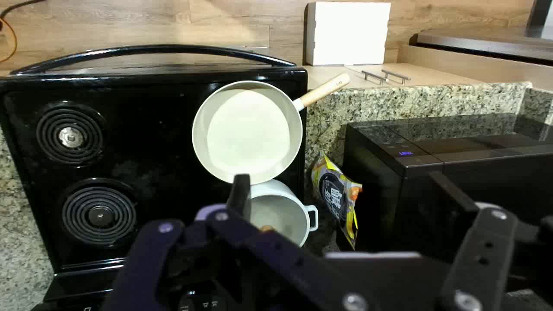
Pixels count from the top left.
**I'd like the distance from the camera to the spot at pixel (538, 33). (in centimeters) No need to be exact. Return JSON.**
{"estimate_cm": 150}

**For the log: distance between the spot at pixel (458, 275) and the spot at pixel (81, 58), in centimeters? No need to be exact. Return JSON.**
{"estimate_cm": 97}

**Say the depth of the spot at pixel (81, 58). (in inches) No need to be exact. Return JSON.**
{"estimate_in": 32}

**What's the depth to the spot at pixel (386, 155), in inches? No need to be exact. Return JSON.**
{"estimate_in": 30}

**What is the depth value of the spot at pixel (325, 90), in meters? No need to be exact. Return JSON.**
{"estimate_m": 0.83}

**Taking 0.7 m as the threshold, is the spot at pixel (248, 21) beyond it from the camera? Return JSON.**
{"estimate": true}

